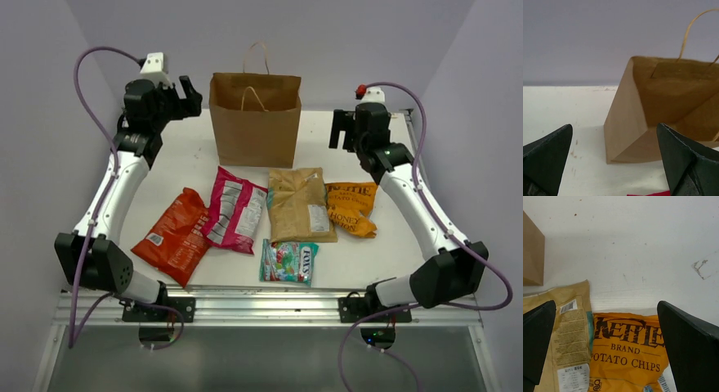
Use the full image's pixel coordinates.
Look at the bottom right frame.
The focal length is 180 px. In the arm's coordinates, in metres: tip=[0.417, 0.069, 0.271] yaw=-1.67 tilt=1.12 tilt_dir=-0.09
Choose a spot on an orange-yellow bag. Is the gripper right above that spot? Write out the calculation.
Orange-yellow bag: at (632, 355)
Where the gripper would land: (608, 319)
Gap right in the image ~ 0.043 m
Gap up in the image ~ -0.064 m
Image right, in the arm's axes = (cos(yaw), sin(yaw)) = (cos(-1.67), sin(-1.67)) = (-0.099, -0.995)
Image up, in the arm's axes = (-sin(yaw), cos(yaw)) = (0.995, -0.099)
Move = gap right * image right + gap up * image up = 0.043 * (-0.099, -0.995) + (-0.064) * (0.995, -0.099) = (-0.068, -0.036) m
Target = tip + move = (0.417, 0.069) + (-0.068, -0.036) = (0.349, 0.033) m
Distance to move = sqrt((-0.068)**2 + (-0.036)**2) = 0.077 m
Lined up (within 0.02 m)? 0.077 >= 0.02, so no
